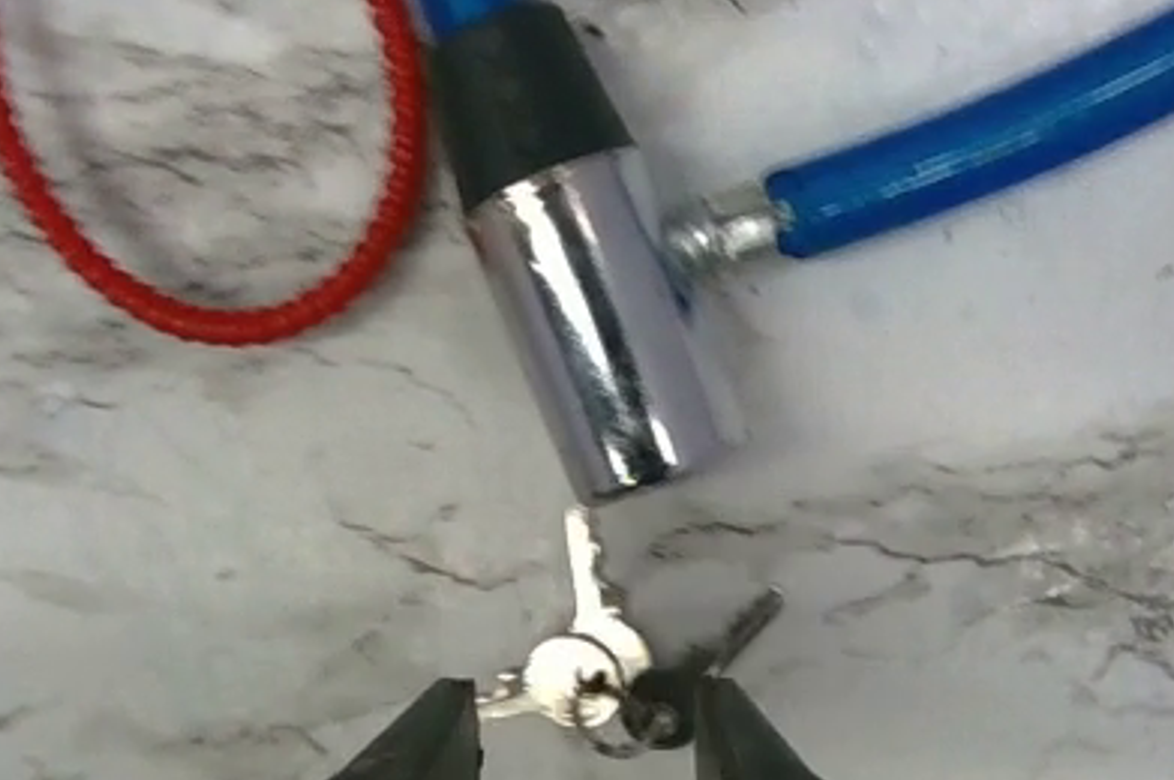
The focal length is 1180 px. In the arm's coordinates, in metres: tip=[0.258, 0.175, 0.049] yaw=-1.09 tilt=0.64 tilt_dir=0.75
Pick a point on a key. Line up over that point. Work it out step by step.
Key: at (662, 709)
Going straight down, the gripper lands at: (635, 626)
Offset right in the picture ≈ 0.003 m
Offset up in the picture ≈ -0.013 m
Picture right, in the arm's axes = (cos(yaw), sin(yaw)) = (cos(-1.09), sin(-1.09)) = (0.462, -0.887)
Picture up, in the arm's axes = (-sin(yaw), cos(yaw)) = (0.887, 0.462)
Move = offset right * picture right + offset up * picture up = 0.003 * (0.462, -0.887) + (-0.013) * (0.887, 0.462) = (-0.010, -0.009) m
Target = tip + move = (0.258, 0.175) + (-0.010, -0.009) = (0.248, 0.166) m
Distance to move = sqrt((-0.010)^2 + (-0.009)^2) = 0.013 m
Lined up already (within 0.02 m)? 0.013 < 0.02, so yes
